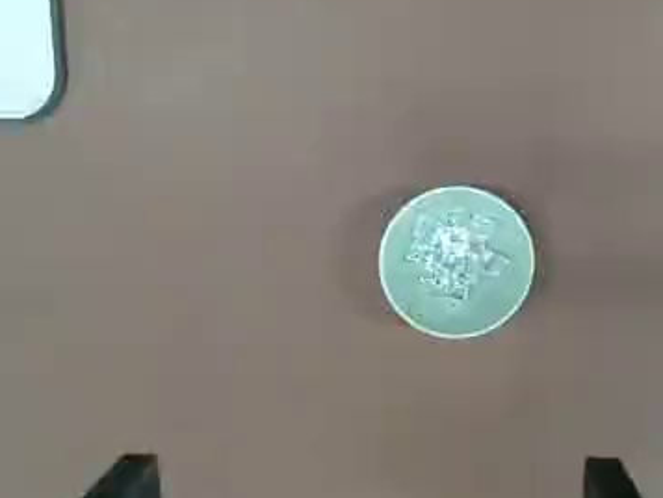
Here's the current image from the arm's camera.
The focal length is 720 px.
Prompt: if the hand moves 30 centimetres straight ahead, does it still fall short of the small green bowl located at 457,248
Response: Yes.

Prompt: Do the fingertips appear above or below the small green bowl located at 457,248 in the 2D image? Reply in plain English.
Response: In the 2D image, the fingertips are below the small green bowl located at 457,248.

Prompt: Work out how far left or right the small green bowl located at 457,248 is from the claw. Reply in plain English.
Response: Centering the tool tip on the small green bowl located at 457,248 calls for a sideways translation of 3.6 centimetres to the right.

